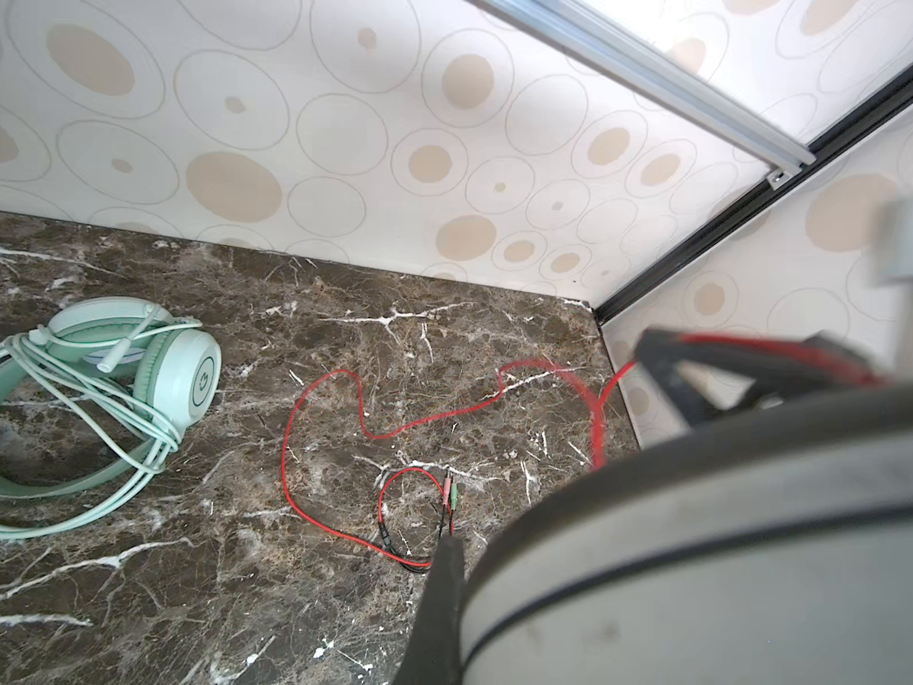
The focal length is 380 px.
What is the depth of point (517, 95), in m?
0.449
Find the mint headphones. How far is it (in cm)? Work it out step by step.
Position in the image: (158, 353)
Endpoints: (25, 333), (114, 509)
Apparent span = sqrt((114 - 25)^2 + (509 - 333)^2) = 197 px
Real span: about 17.6 cm
Depth = focal length * real span / apparent span = 380 * 17.6 / 197 = 33.9 cm
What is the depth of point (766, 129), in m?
0.515
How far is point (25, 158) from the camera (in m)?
0.408
